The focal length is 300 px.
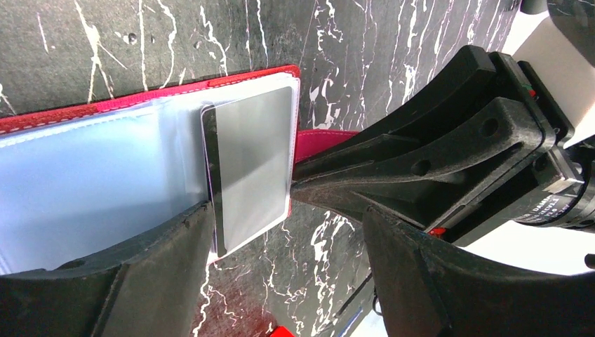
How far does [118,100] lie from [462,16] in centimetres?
36.3

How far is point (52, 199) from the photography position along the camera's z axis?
0.326ft

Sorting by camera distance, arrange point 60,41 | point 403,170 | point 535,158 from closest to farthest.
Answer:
point 60,41, point 535,158, point 403,170

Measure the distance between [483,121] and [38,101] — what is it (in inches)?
6.26

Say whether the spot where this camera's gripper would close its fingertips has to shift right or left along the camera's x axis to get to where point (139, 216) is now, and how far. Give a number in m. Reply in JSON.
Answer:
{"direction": "left", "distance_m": 0.061}

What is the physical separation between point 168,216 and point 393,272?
97 mm

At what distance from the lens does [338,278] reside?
0.369 metres

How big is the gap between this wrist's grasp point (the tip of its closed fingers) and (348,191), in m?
0.046

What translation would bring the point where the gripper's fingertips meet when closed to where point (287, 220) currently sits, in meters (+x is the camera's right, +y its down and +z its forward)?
(-0.001, 0.018, 0.075)

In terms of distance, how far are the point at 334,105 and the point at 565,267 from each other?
0.777 meters

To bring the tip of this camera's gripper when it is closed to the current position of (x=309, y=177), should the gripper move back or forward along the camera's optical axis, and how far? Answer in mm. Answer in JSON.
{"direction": "forward", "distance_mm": 34}

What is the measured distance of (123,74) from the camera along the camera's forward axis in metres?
0.104

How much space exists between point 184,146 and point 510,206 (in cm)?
14.8

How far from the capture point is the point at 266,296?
0.817 feet

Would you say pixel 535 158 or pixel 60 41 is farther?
pixel 535 158

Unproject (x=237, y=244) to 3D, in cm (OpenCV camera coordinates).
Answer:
(-3.1, 4.2, 17.5)

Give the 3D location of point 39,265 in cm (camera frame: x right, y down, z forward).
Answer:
(-8.7, 3.3, 10.3)

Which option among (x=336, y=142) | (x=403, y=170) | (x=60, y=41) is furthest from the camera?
(x=336, y=142)

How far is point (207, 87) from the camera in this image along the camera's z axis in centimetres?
12.9

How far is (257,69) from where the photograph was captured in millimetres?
147

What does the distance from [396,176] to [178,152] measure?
104 millimetres

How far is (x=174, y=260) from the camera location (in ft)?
0.334

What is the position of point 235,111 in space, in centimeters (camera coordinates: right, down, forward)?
(-2.6, -2.7, 13.7)

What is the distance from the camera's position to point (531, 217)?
158mm

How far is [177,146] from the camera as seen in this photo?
4.96 inches

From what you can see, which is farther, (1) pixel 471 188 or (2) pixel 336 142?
(2) pixel 336 142

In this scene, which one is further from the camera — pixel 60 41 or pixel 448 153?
pixel 448 153
